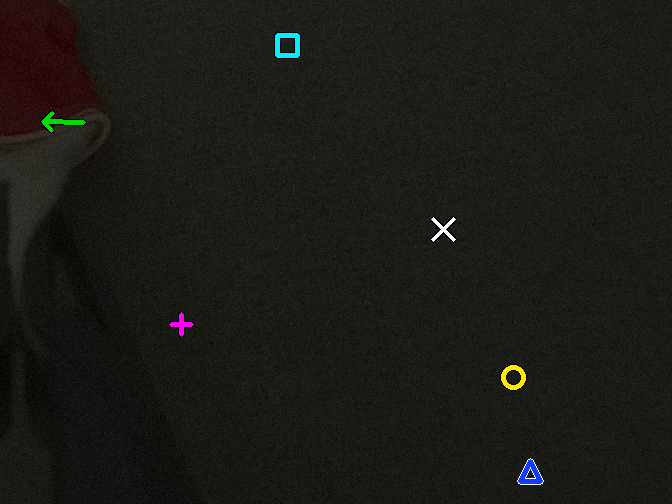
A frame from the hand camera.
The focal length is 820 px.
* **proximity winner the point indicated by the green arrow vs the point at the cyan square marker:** The point indicated by the green arrow.
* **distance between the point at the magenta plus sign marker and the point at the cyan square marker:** 90 millimetres.
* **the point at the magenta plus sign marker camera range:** 191 millimetres.
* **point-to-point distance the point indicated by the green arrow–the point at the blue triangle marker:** 128 millimetres.
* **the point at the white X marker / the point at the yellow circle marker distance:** 35 millimetres.
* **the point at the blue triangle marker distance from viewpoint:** 181 millimetres.
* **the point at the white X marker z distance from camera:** 205 millimetres.
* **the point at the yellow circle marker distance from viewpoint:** 189 millimetres.
